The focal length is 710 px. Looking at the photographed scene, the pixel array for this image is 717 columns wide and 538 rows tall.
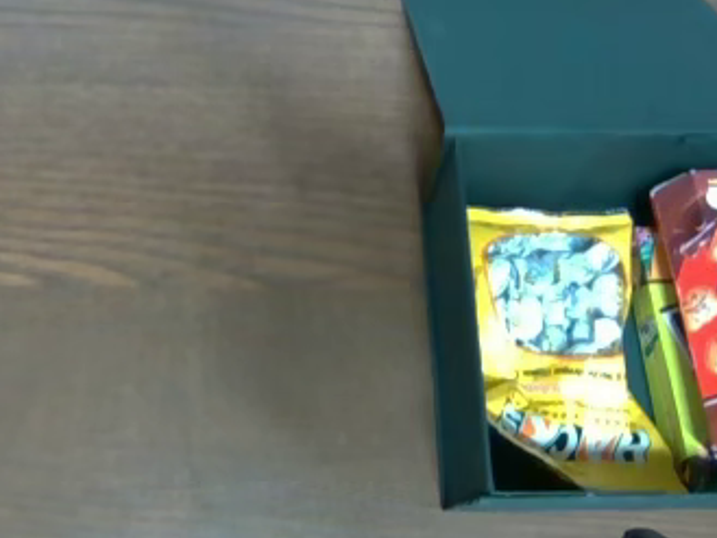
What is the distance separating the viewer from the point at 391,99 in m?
0.47

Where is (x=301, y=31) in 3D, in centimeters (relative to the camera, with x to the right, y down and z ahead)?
(-4.0, -16.0, 48.7)

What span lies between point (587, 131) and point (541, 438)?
0.15m

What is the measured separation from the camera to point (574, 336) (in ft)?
1.26

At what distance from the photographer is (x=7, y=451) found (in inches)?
14.32

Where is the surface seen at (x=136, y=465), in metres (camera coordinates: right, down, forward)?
(-0.121, 0.107, 0.368)

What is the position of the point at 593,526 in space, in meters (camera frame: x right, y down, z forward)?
(0.123, 0.136, 0.380)

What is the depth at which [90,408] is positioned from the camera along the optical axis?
1.237 feet

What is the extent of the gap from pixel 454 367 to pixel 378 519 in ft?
0.30

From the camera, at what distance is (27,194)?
1.388 ft

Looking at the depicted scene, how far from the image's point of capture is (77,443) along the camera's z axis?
0.37 m

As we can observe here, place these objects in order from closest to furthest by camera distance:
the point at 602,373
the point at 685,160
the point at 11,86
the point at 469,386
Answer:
the point at 469,386 < the point at 602,373 < the point at 685,160 < the point at 11,86

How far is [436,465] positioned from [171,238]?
0.665ft

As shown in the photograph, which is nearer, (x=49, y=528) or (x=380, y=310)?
(x=49, y=528)

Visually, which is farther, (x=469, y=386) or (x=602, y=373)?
(x=602, y=373)

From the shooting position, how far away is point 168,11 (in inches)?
19.10

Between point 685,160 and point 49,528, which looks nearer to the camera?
point 49,528

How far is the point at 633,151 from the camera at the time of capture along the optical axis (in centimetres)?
38.8

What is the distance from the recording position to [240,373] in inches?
15.47

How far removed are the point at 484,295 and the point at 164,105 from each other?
0.24 meters

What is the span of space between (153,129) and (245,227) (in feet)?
0.30

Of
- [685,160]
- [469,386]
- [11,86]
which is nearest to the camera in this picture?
[469,386]

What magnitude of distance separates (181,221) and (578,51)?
10.12 inches
